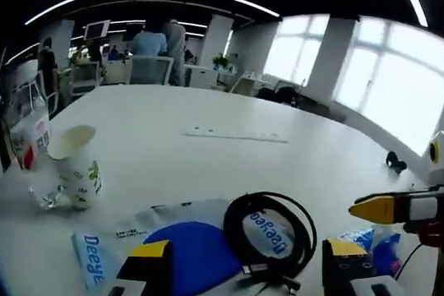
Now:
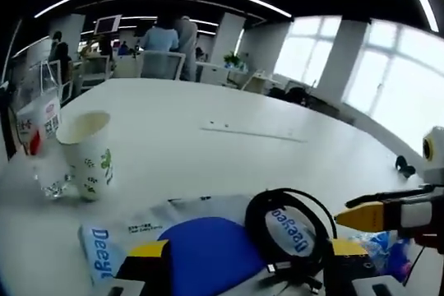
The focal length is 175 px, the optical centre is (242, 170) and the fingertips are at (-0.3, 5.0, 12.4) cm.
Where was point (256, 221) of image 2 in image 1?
[234, 225]
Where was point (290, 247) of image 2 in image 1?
[268, 249]
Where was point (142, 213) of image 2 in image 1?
[128, 219]
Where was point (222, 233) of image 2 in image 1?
[202, 237]
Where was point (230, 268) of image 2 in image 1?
[209, 269]
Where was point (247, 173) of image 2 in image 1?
[229, 177]
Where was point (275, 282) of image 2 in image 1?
[253, 283]
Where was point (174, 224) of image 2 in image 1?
[157, 229]
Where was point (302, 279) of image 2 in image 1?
[280, 280]
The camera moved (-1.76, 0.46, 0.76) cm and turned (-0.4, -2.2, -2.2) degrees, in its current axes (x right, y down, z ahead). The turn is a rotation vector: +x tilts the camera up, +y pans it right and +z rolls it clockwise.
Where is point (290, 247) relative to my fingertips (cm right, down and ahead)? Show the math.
Same point in image 1: (268, 249)
Lens distortion: too large to triangulate
Depth by eye ~ 16.4 cm
Right of the camera ~ 5.0 cm
Down from the camera ~ 7.9 cm
Offset = (right, down, depth) - fingertips = (5.0, 7.9, 16.4) - (-0.3, 5.0, 12.4) = (5.3, 2.9, 4.0) cm
Between the fingers? no
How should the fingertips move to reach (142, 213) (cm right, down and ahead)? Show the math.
Same point in image 1: (128, 219)
Lens distortion: too large to triangulate
Depth by eye ~ 14.4 cm
Right of the camera ~ -9.5 cm
Down from the camera ~ 4.1 cm
Offset = (right, down, depth) - fingertips = (-9.5, 4.1, 14.4) - (-0.3, 5.0, 12.4) = (-9.2, -0.9, 2.0) cm
Between the fingers? no
